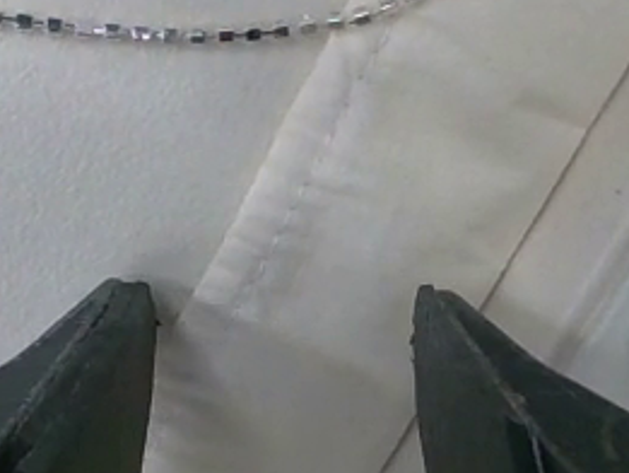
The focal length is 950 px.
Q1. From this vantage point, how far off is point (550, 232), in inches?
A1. roughly 6.3 in

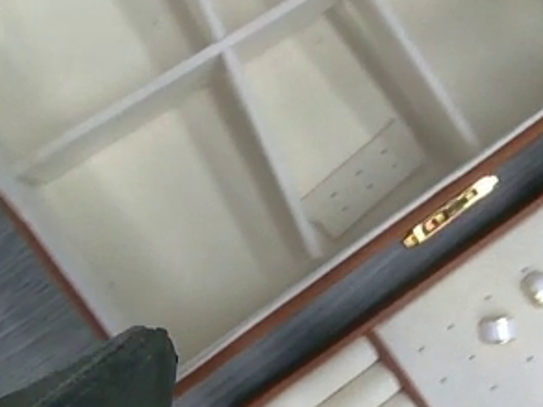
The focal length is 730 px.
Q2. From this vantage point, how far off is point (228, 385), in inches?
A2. roughly 11.1 in

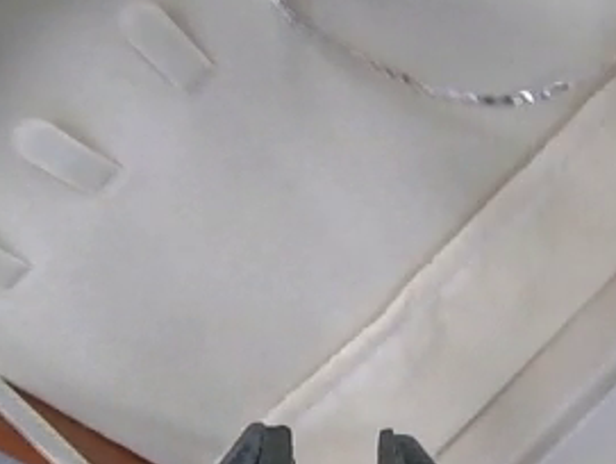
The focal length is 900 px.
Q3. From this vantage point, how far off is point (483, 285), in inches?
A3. roughly 8.3 in

